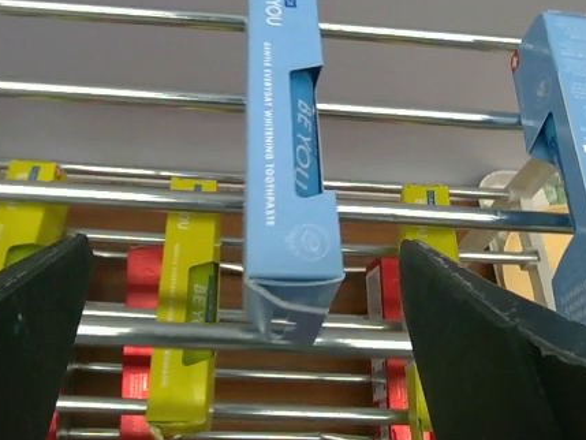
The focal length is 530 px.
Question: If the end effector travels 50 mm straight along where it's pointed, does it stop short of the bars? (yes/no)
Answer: yes

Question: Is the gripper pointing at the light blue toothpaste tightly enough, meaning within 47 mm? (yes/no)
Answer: yes

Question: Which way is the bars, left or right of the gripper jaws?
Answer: left

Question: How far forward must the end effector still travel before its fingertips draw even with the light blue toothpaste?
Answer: 57 mm

